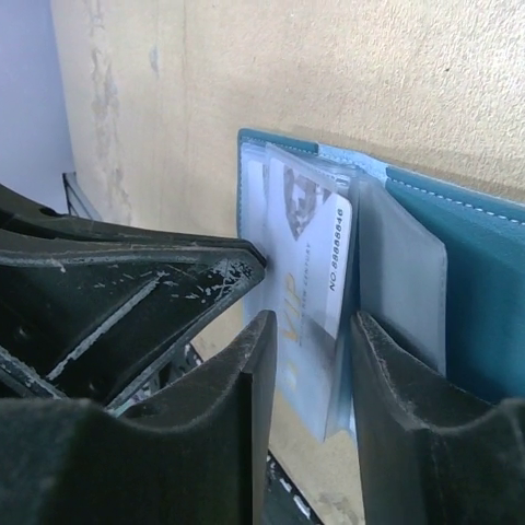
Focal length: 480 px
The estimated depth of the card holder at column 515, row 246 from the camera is 97mm.
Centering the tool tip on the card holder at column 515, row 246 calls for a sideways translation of 42mm right.
